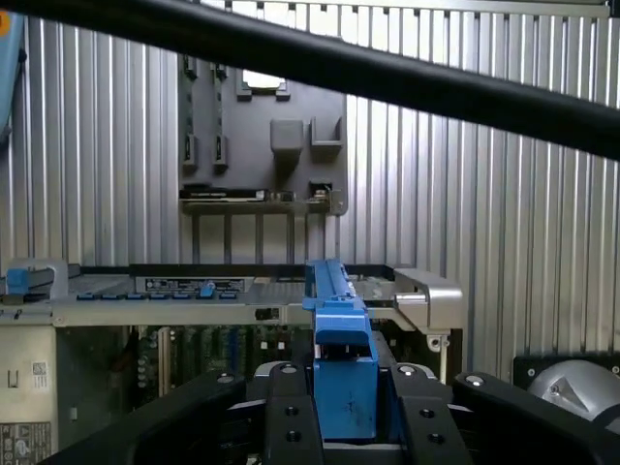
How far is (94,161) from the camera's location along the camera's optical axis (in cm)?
46.8

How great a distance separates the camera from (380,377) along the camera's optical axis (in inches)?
4.61

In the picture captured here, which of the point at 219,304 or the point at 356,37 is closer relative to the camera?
the point at 219,304

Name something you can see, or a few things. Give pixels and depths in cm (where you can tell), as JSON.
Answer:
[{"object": "disk", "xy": [339, 320], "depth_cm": 12.2}, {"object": "black cable", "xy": [387, 78]}]

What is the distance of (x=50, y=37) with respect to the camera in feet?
1.50

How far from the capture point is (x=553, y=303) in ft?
1.67

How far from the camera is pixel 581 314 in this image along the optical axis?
1.685ft

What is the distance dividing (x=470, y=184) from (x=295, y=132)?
0.910 ft

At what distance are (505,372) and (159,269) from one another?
0.47 metres

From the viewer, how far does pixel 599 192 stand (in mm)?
511

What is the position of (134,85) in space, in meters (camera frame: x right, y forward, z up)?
(-0.216, 0.466, 0.186)

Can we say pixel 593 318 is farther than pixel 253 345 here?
Yes

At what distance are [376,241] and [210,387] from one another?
413mm

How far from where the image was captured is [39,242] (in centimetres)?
46.5

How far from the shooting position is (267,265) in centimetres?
47.3

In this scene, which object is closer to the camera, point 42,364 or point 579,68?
point 42,364

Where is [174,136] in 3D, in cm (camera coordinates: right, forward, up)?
(-16.7, 47.2, 12.5)

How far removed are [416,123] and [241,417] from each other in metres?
0.47
